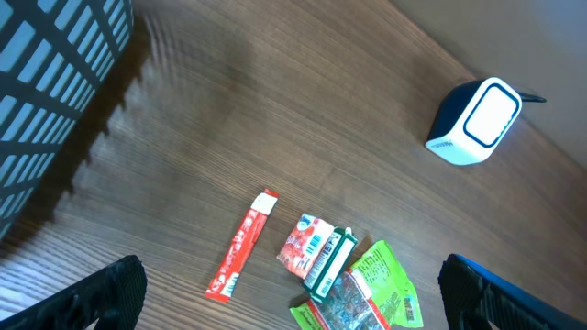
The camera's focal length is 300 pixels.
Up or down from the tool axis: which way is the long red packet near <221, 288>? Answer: down
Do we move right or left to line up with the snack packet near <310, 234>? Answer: right
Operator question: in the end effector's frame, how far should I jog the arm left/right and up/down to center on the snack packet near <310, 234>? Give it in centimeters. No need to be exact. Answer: right by 2 centimeters, then down by 17 centimeters
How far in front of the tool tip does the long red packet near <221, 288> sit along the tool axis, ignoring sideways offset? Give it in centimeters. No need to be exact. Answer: approx. 20 centimeters
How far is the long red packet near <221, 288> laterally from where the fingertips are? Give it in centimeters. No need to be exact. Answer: left by 9 centimeters
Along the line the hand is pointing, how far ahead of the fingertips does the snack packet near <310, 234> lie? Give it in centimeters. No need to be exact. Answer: approx. 23 centimeters
